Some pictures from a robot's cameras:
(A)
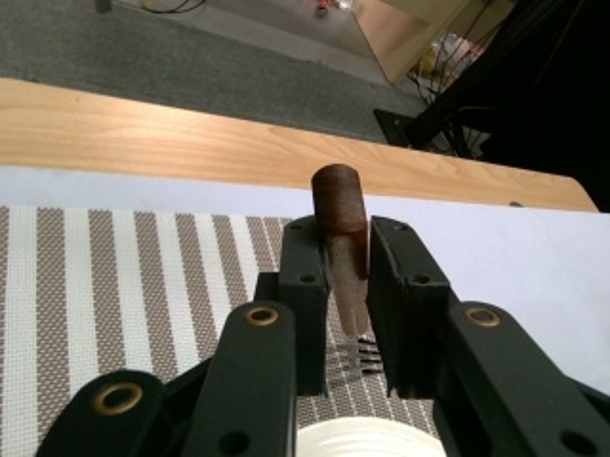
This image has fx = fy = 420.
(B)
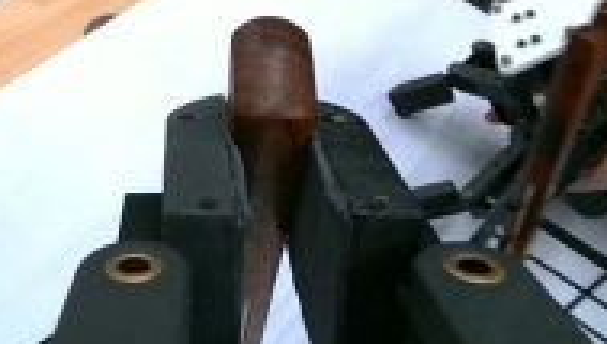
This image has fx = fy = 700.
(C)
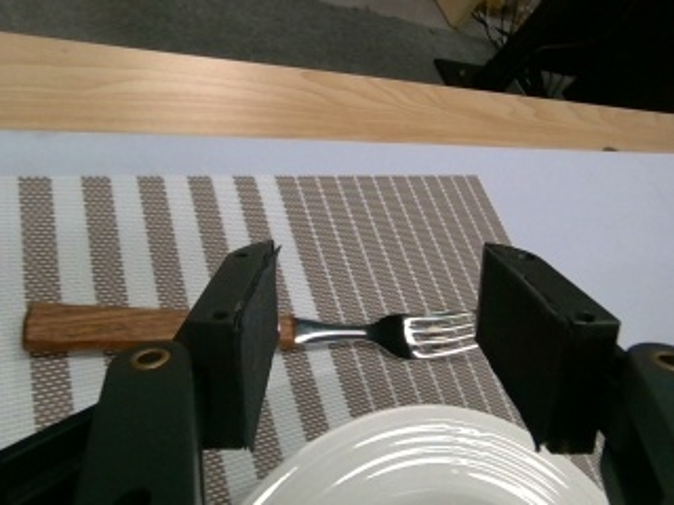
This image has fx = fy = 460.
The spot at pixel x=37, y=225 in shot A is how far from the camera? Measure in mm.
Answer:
204mm
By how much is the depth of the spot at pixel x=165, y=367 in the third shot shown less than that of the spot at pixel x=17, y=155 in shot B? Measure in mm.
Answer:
324mm
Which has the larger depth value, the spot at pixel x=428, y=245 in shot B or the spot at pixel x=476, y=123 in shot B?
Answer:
the spot at pixel x=476, y=123 in shot B
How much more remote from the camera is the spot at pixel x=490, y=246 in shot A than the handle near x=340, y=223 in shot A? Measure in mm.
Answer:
300mm
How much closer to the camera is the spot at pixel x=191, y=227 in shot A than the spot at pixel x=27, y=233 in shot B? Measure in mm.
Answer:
118mm
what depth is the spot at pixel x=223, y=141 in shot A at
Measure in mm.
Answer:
325mm
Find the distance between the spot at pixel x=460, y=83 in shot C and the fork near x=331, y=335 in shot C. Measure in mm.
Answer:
1659mm
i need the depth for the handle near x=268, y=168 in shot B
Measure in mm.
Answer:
100mm
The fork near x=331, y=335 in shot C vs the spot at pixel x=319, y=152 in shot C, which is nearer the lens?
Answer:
the fork near x=331, y=335 in shot C
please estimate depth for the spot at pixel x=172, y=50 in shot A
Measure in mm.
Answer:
1383mm
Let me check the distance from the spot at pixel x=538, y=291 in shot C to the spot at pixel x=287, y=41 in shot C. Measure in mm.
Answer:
1510mm
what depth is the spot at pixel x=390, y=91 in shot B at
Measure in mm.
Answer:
487mm
